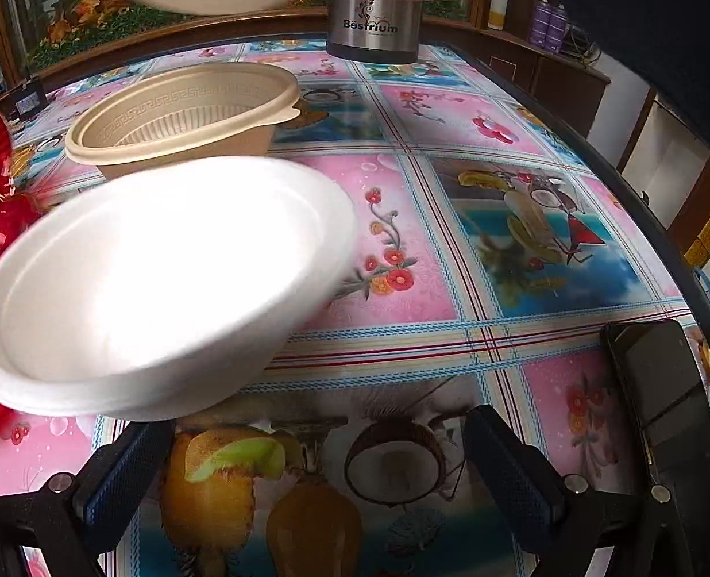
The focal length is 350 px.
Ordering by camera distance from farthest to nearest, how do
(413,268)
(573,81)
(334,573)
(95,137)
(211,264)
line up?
(573,81), (95,137), (413,268), (211,264), (334,573)

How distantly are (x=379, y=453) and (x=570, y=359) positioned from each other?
0.314 feet

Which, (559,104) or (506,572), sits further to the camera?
(559,104)

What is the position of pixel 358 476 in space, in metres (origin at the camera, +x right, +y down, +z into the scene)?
(0.002, 0.059, 0.101)

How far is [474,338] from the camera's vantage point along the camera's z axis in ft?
0.453

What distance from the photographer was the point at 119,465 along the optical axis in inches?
2.61

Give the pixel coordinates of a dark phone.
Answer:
(668, 408)

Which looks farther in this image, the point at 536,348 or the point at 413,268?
the point at 413,268

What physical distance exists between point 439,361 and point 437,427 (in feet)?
0.087

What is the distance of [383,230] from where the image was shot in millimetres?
173

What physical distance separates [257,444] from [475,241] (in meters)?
0.140

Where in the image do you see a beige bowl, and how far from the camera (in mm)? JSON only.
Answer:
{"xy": [185, 120], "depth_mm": 220}

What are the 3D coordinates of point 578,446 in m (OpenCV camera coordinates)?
(0.091, 0.060, 0.109)

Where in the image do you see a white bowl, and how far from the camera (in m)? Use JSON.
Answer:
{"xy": [162, 287], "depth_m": 0.130}

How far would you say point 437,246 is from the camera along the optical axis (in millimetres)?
169

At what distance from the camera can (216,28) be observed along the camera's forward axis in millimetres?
866

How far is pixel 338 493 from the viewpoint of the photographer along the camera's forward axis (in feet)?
0.318

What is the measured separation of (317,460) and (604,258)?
0.658 feet

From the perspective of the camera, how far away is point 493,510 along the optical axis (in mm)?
95

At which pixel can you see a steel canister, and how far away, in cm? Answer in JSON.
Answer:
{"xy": [372, 20], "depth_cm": 34.7}

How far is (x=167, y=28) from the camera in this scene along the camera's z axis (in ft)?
2.672
